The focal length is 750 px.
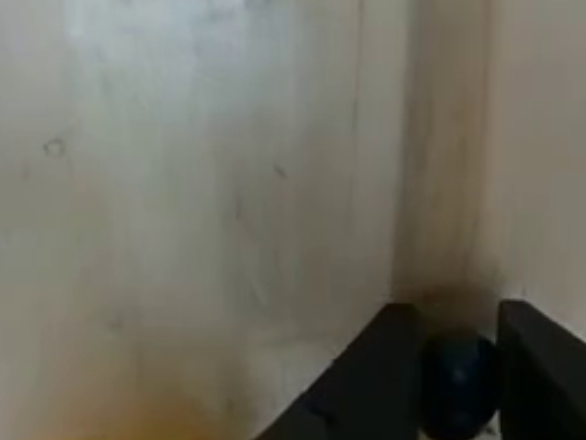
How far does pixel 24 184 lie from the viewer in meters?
0.107

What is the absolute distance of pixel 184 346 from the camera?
113mm

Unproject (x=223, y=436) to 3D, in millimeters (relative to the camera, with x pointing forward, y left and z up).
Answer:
(117, 10, -33)

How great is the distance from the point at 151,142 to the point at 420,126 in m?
0.036

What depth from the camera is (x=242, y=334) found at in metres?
0.112

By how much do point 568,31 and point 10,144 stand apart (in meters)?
0.075

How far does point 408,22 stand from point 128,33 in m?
0.036

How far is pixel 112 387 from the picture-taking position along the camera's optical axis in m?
0.116

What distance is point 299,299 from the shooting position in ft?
0.359

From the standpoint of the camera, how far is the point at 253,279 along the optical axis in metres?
0.109

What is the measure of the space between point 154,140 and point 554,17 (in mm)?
55

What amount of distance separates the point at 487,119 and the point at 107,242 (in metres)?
0.055

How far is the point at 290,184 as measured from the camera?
4.11 inches

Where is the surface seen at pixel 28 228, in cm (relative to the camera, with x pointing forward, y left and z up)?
(10.9, 3.6, -0.1)

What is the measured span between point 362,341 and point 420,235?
2.2 cm

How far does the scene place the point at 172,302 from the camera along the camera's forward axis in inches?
4.37

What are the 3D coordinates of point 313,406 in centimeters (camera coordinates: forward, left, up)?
(7.3, -0.2, -1.8)

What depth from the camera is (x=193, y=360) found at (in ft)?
0.373
